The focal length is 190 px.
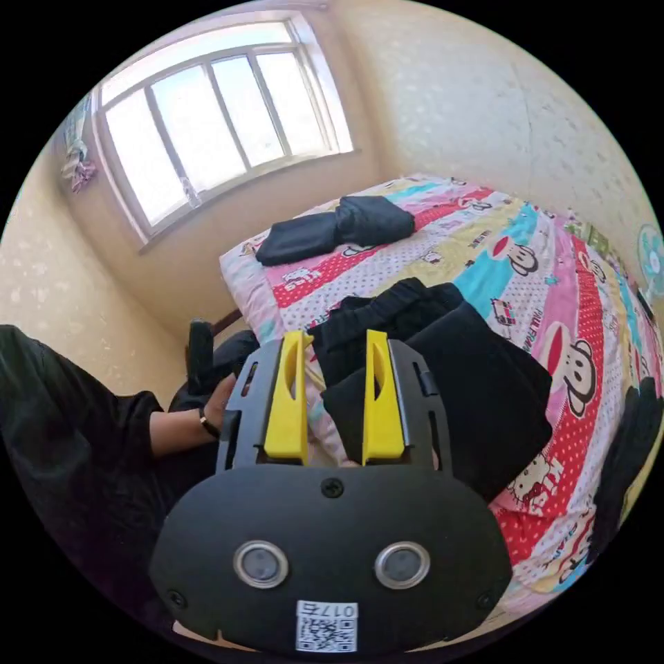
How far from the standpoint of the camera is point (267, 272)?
604mm

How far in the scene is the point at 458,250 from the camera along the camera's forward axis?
481 millimetres

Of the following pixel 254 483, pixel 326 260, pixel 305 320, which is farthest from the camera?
pixel 326 260

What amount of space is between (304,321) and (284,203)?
1.383m

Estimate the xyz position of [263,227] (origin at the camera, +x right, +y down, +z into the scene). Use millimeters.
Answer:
(-538, -868, 1316)

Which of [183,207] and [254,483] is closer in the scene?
[254,483]

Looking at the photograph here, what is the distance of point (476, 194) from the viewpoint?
2.673ft

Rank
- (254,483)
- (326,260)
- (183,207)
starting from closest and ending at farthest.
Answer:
(254,483) < (326,260) < (183,207)

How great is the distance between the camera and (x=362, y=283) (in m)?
0.464

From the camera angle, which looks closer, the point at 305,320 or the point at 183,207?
the point at 305,320

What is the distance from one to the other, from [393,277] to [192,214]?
4.721 feet

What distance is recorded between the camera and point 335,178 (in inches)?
52.85

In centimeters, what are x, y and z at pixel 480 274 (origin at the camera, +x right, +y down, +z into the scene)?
(39.3, -17.0, 40.9)

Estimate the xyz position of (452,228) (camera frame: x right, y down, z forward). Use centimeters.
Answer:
(43.7, -40.2, 55.9)

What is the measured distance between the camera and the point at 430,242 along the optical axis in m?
0.531

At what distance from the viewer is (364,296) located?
17.03 inches

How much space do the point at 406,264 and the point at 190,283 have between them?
59.99 inches

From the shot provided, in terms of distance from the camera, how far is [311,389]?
1.043 feet

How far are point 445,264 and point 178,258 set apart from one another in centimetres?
161.5

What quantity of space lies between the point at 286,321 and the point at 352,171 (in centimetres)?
177.5

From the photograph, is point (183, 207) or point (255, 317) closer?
point (255, 317)

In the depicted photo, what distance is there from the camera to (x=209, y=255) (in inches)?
47.88

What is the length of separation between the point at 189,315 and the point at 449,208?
75.58 inches
